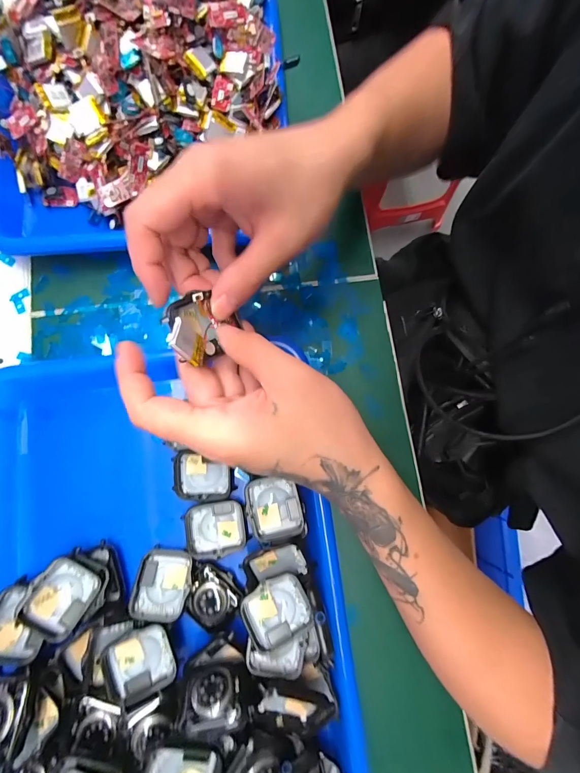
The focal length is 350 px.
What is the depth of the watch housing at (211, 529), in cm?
26.2
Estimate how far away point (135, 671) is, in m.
0.22
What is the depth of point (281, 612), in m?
0.23
